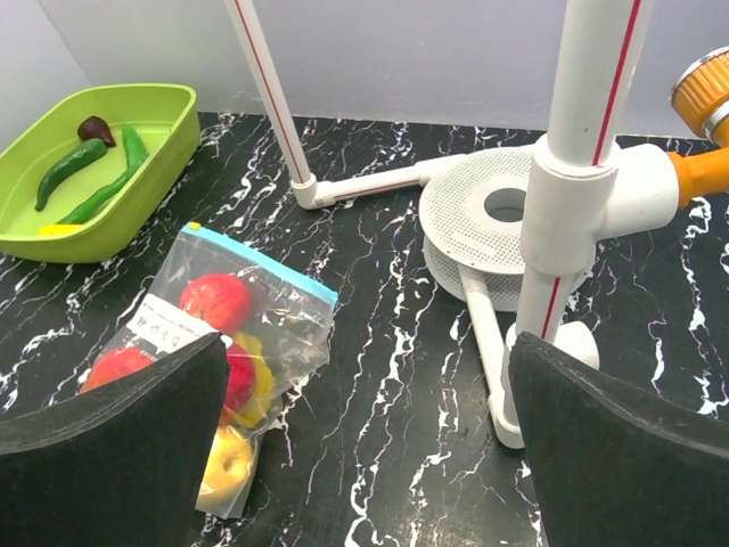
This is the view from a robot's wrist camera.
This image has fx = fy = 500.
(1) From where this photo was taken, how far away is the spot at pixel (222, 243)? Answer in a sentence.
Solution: The scene depth at the spot at pixel (222, 243) is 54.2cm.
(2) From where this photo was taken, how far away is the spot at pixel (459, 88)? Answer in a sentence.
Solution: The scene depth at the spot at pixel (459, 88) is 72.3cm.
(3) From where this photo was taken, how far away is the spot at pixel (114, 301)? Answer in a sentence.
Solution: The scene depth at the spot at pixel (114, 301) is 64.5cm.
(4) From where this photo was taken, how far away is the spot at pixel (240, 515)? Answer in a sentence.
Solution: The scene depth at the spot at pixel (240, 515) is 43.0cm.
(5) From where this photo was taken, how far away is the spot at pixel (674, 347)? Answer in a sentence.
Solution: The scene depth at the spot at pixel (674, 347) is 47.6cm.
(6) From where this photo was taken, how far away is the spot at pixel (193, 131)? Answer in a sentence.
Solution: The scene depth at the spot at pixel (193, 131) is 79.5cm.
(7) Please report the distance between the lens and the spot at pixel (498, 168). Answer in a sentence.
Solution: In camera coordinates, the spot at pixel (498, 168) has a depth of 58.4cm.
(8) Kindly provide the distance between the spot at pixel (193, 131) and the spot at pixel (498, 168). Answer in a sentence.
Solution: Going straight from the spot at pixel (193, 131) to the spot at pixel (498, 168) covers 49.2cm.
